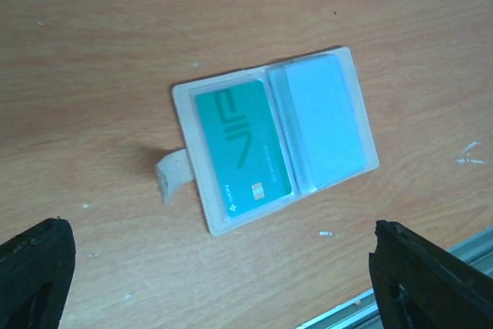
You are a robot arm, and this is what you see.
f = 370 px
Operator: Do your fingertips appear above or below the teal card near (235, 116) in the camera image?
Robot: In the camera image, the fingertips are below the teal card near (235, 116).
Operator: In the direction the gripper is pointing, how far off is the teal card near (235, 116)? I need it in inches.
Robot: 6.2 in ahead.
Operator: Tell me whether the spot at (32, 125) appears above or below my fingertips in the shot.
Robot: The spot at (32, 125) appears above the fingertips in the shot.
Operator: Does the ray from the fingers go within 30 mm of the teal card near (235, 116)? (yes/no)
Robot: No.
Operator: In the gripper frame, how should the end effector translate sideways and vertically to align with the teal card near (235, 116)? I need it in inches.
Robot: It's 0.3 in right and 1.7 in down.
